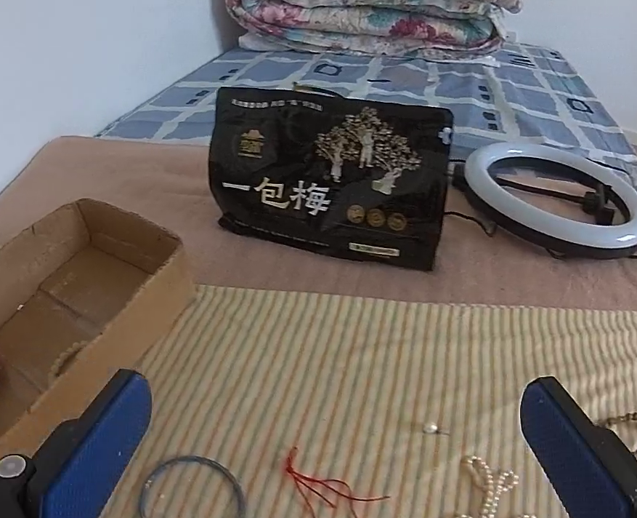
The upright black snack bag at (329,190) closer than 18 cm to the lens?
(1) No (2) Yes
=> (1) No
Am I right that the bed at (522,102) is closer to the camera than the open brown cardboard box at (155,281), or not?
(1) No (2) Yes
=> (1) No
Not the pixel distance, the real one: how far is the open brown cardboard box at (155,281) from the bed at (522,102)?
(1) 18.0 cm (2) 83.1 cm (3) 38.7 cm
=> (2) 83.1 cm
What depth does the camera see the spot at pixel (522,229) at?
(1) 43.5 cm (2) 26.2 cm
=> (1) 43.5 cm
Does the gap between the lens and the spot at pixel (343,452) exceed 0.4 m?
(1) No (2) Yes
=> (1) No
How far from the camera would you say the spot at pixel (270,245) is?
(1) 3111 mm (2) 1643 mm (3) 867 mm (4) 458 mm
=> (4) 458 mm
